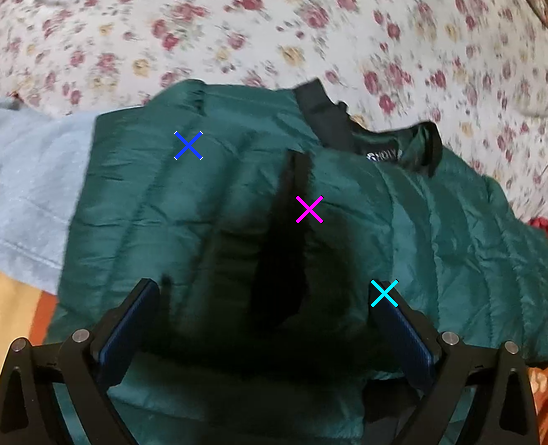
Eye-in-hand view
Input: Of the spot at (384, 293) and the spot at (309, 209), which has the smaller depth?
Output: Closer: the spot at (384, 293)
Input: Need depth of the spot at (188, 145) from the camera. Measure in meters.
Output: Around 0.165m.
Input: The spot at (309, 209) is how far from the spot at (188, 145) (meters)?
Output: It's about 0.094m.
